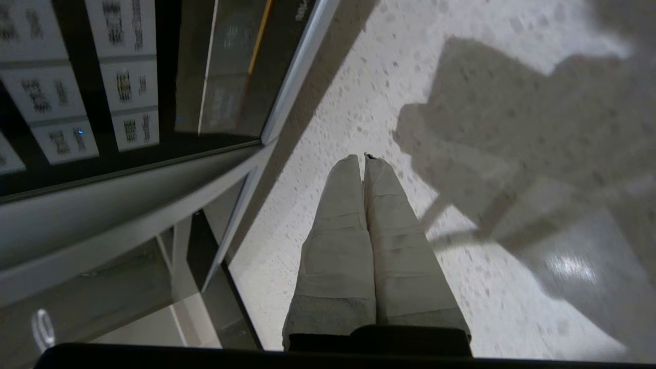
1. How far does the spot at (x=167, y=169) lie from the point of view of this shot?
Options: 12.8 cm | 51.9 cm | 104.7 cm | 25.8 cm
12.8 cm
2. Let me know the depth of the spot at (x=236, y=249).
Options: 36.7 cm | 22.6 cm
36.7 cm
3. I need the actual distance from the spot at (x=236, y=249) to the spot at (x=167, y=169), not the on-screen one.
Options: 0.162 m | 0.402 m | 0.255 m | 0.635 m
0.255 m
